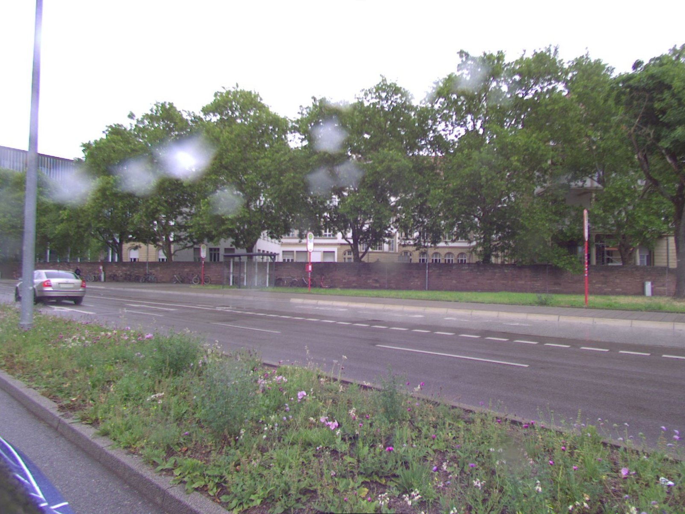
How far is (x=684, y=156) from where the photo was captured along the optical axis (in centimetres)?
1565

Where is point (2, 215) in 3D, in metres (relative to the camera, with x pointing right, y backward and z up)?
(-46.11, -60.46, 5.44)

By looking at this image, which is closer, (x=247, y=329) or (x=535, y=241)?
(x=247, y=329)

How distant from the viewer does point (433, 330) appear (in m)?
11.9

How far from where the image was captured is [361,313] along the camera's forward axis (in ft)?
54.7

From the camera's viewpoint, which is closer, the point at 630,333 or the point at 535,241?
the point at 630,333

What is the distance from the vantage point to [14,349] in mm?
7057

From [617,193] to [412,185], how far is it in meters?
14.3

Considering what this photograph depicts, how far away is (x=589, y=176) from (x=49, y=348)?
43.1 meters

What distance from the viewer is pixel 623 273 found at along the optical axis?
32867 millimetres

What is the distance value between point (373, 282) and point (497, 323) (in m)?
23.7

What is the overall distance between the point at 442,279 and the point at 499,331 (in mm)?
24186

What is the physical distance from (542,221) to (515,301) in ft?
51.5

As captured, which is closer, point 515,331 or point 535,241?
point 515,331

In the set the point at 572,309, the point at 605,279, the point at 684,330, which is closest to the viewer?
the point at 684,330

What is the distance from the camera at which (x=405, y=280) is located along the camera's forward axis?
36.1 m

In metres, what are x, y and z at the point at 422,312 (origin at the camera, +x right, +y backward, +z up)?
(3.13, -16.53, -2.12)

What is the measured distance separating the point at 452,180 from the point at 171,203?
25.0 m

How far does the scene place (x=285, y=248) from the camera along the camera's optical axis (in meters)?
70.7

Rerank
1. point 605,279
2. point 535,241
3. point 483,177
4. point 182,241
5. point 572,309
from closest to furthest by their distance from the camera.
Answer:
point 572,309, point 483,177, point 535,241, point 605,279, point 182,241

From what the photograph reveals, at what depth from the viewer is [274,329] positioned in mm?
11359

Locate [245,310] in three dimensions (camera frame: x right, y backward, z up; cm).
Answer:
(-407, -1826, -220)

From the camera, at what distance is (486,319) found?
1471cm
